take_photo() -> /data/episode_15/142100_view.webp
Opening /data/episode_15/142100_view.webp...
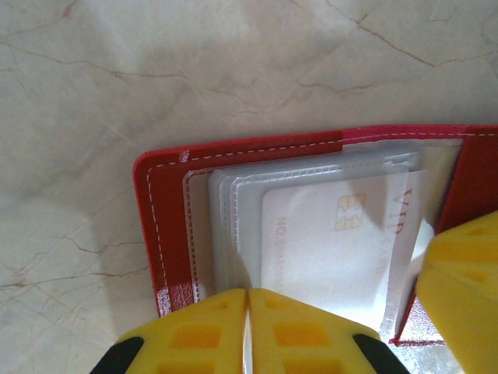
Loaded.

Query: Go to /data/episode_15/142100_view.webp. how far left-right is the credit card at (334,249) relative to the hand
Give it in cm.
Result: right by 2.7 cm
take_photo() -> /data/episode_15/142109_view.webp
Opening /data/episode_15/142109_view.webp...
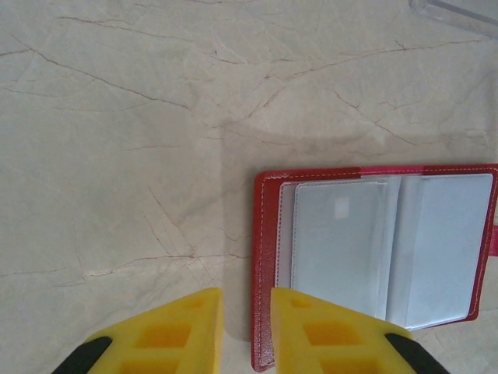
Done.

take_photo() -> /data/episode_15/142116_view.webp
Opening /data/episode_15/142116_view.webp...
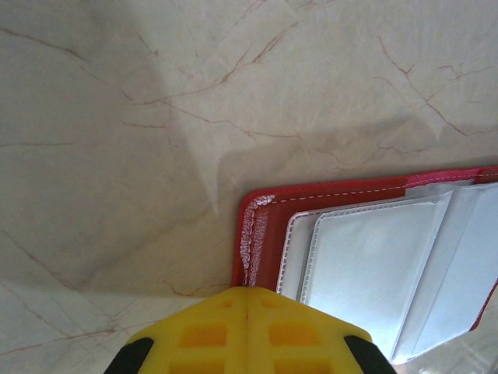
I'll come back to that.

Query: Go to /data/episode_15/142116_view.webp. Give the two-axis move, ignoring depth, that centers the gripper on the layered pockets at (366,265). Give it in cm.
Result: right by 4.2 cm; up by 0.1 cm
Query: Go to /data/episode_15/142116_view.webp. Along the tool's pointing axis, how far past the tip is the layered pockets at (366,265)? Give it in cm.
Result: approximately 1.7 cm
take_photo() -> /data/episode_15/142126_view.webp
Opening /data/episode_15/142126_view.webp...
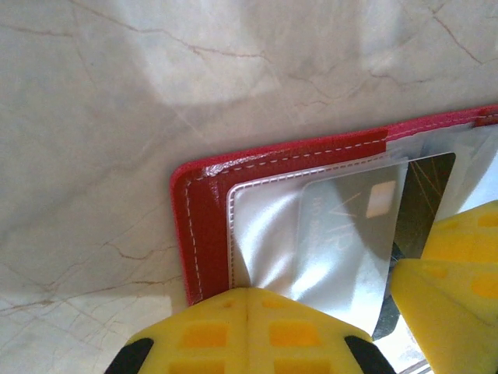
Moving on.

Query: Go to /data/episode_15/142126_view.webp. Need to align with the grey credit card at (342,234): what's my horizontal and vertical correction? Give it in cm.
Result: right by 2.9 cm; up by 1.8 cm
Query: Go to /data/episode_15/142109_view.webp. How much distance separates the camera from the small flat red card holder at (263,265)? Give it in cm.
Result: approximately 14.7 cm
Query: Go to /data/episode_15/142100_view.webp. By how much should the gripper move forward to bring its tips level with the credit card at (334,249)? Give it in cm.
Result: approximately 0.8 cm
